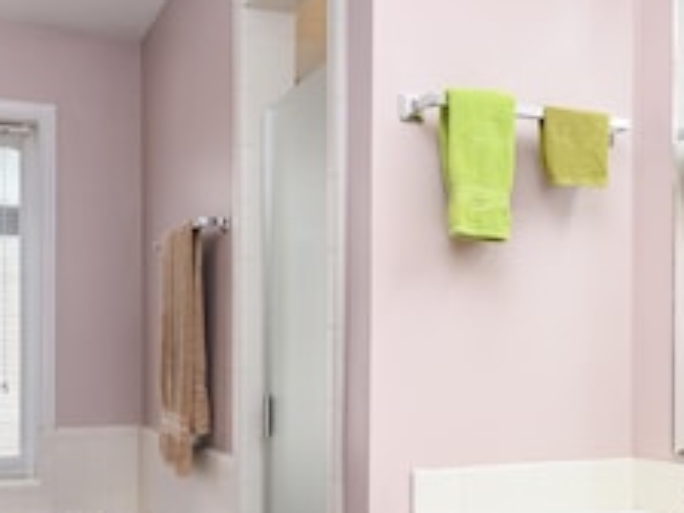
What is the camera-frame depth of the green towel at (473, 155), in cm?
174.7
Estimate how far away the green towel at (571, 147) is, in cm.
182.4
